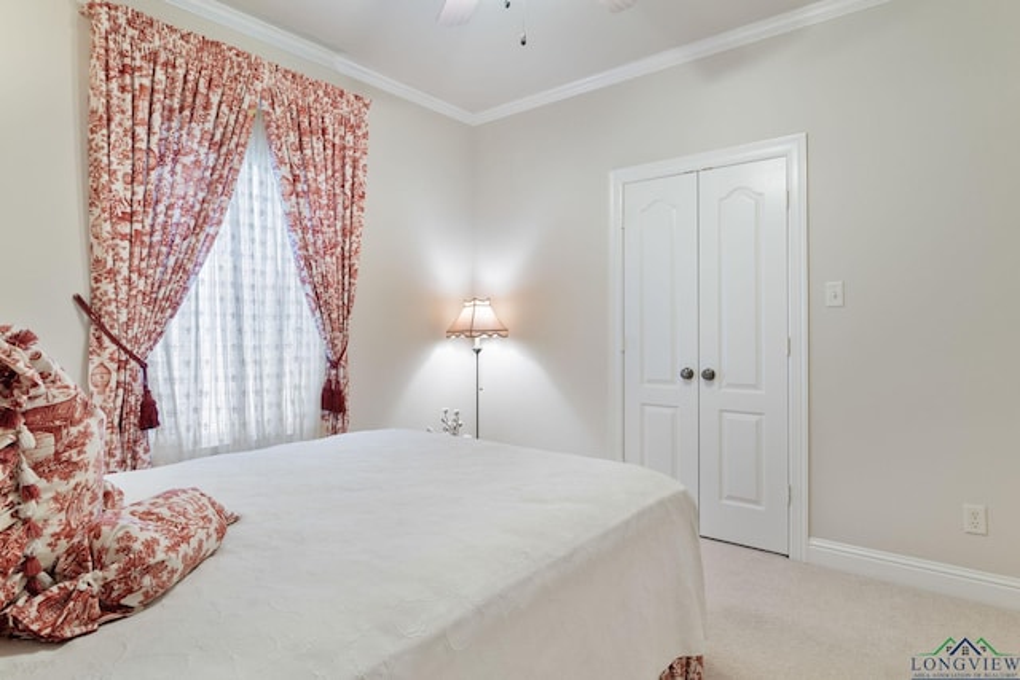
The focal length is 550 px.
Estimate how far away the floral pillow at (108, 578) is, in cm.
94.5
